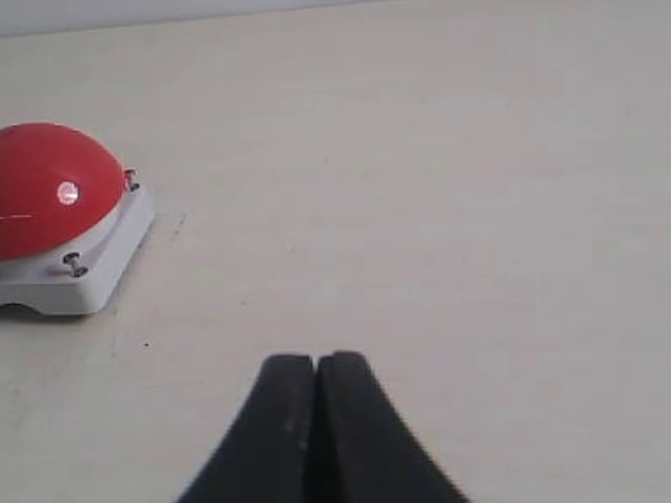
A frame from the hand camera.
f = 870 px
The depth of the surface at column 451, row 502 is 0.083 metres.
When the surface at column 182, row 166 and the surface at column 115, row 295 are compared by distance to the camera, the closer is the surface at column 115, row 295.
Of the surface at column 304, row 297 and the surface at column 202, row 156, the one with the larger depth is the surface at column 202, row 156.
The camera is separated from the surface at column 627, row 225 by 0.431 metres.
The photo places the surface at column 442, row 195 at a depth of 0.467 metres.
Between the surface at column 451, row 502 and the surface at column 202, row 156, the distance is 0.459 metres.
